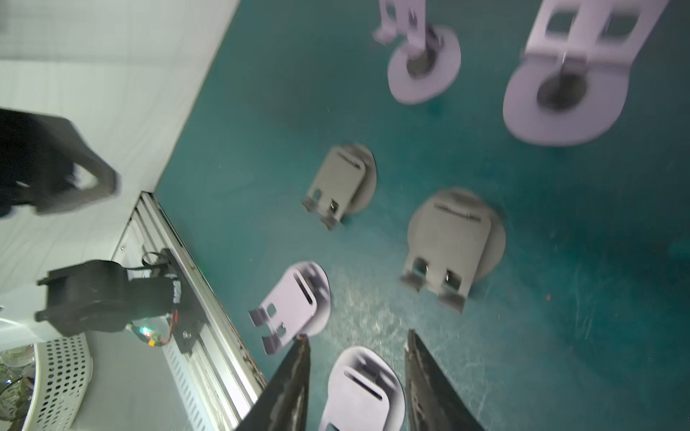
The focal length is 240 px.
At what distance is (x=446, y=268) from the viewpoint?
0.216 m

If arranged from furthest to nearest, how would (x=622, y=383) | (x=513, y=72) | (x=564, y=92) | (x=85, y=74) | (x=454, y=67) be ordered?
(x=85, y=74) > (x=454, y=67) > (x=513, y=72) > (x=564, y=92) > (x=622, y=383)

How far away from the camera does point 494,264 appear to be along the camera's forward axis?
0.700ft

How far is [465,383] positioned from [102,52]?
28.79 inches

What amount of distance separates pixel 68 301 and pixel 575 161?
561 mm

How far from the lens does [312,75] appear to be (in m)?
0.376

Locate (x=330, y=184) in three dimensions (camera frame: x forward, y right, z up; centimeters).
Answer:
(29.9, -2.7, 3.0)

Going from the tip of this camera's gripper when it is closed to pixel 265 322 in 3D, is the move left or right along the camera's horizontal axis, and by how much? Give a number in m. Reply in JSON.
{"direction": "left", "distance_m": 0.113}

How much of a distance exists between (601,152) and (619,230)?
5.8 cm

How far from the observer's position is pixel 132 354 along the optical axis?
0.494 meters

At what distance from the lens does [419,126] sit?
0.894ft

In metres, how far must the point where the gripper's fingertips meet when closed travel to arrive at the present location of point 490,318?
0.167

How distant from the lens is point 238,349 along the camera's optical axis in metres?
0.350

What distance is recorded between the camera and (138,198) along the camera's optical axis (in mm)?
598

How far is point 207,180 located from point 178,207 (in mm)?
104

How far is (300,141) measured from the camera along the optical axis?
0.363 m

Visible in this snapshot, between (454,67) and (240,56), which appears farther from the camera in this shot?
(240,56)

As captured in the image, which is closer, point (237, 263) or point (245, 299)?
point (245, 299)

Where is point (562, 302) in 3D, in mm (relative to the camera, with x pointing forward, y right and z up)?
(187, 163, -67)

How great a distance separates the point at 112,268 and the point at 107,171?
27.4cm

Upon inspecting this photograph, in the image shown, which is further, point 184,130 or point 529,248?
point 184,130

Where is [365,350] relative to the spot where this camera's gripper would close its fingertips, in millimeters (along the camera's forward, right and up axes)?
(161, 13, -88)

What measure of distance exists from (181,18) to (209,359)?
0.610 m

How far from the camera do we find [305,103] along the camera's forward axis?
37.2 cm

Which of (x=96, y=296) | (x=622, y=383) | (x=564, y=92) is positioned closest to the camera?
(x=622, y=383)

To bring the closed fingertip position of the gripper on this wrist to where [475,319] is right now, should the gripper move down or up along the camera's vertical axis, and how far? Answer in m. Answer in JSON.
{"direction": "down", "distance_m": 0.040}

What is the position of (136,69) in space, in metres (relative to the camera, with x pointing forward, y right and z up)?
(0.484, -0.436, 0.264)
